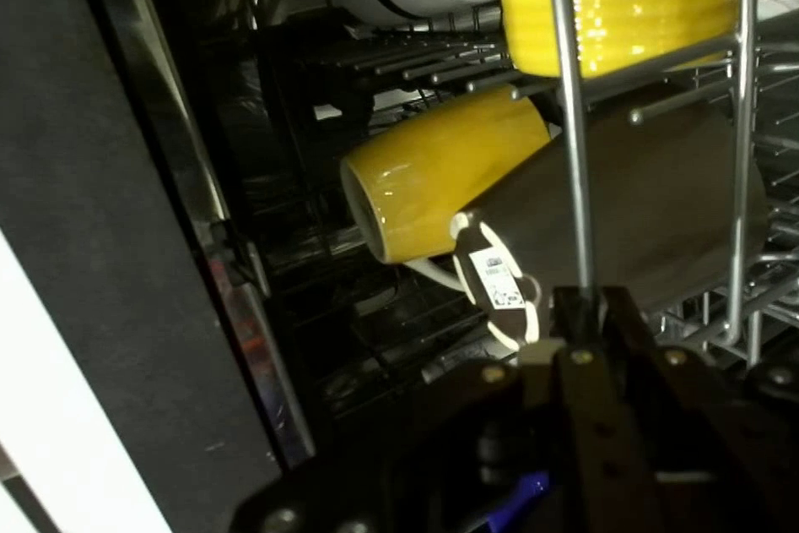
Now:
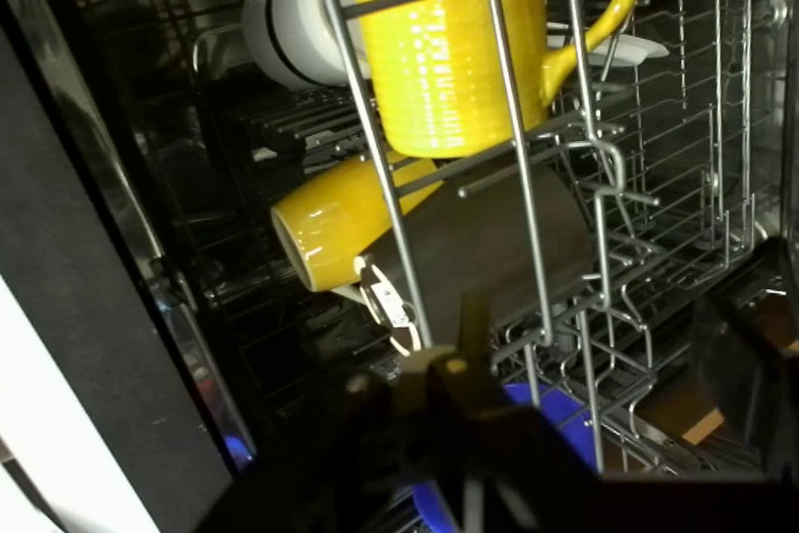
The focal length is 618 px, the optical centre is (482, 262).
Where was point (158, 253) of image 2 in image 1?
[221, 215]
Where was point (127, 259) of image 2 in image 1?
[184, 219]
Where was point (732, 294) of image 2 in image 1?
out of view
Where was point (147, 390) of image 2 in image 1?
[201, 405]
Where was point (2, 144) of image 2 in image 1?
[12, 28]
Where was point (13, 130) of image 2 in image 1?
[29, 8]
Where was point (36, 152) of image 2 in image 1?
[63, 47]
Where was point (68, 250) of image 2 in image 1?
[103, 201]
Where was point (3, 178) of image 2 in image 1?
[11, 83]
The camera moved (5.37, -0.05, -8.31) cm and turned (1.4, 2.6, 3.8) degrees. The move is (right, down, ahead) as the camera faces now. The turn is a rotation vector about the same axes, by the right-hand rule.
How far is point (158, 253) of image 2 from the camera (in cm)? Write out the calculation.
Same point in image 1: (221, 215)
Lens distortion: small
With the camera's turn undone = (221, 215) rotated by (-1.4, -2.6, -3.8) degrees = (186, 248)
Disparity in x = 186 - 158 = 28 px
Pixels from centre = 186 - 482 = -296 px
Depth = (focal length * move right - pixels from centre * move ahead) / disparity = (618 * 5.37 - (-296) * (-8.31)) / 28 = (3318.66 - 2459.76) / 28 = 858.9 / 28 = 30.7 cm
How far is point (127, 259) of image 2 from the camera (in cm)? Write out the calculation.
Same point in image 1: (184, 219)
Lens distortion: small
With the camera's turn undone = (184, 219) rotated by (-1.4, -2.6, -3.8) degrees = (147, 255)
Disparity in x = 147 - 127 = 20 px
Pixels from centre = 147 - 482 = -335 px
Depth = (focal length * move right - pixels from centre * move ahead) / disparity = (618 * 5.37 - (-335) * (-8.31)) / 20 = (3318.66 - 2783.85) / 20 = 534.81 / 20 = 26.7 cm
